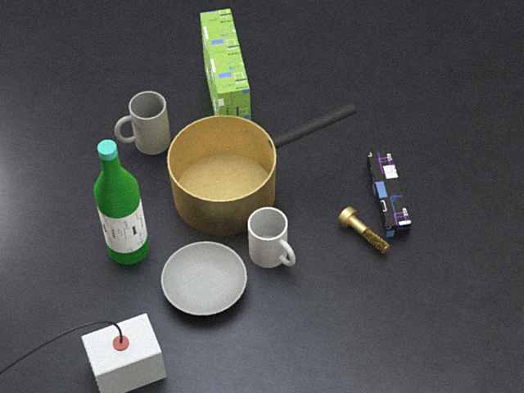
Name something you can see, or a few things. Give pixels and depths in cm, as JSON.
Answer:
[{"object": "bottle", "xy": [119, 209], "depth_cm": 181.4}, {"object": "mug", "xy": [147, 123], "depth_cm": 202.6}]

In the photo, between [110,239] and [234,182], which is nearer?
[110,239]

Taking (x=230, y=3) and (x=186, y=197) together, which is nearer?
(x=186, y=197)

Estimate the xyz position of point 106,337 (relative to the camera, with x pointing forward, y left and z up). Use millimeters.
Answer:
(1762, 258, -234)

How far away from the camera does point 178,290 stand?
6.283 feet

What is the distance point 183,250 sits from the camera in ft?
6.351

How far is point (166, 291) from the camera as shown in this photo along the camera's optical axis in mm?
1887

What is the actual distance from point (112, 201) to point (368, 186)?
0.522 metres

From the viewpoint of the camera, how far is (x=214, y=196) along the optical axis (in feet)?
6.686

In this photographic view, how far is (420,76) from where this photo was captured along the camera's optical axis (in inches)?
87.13

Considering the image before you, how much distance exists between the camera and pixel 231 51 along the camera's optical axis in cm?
203.7

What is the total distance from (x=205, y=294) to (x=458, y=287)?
1.495 feet

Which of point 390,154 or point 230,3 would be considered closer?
point 390,154

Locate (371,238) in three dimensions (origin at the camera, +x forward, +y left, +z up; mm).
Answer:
(1953, -201, -77)

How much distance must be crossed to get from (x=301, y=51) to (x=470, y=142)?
414mm

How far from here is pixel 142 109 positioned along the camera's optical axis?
208.9 centimetres

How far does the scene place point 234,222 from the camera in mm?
1957

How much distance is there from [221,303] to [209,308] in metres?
0.024
